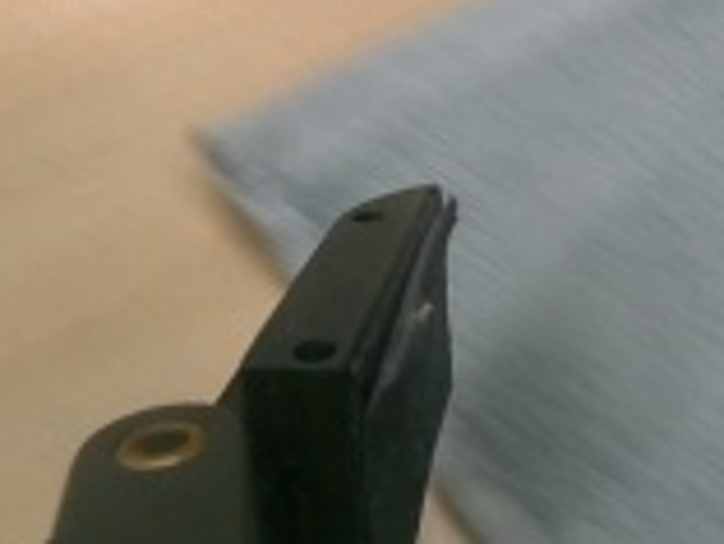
> Which one is more distant from the lens: pixel (707,518) or pixel (541,237)?
Pixel (541,237).
> Which one is more distant from the lens: pixel (712,311) or pixel (39,16)?
Pixel (39,16).
> How far off is pixel (108,205) from whoever took this picture? A rough figure will do. Don't use digits.
Sixteen centimetres.
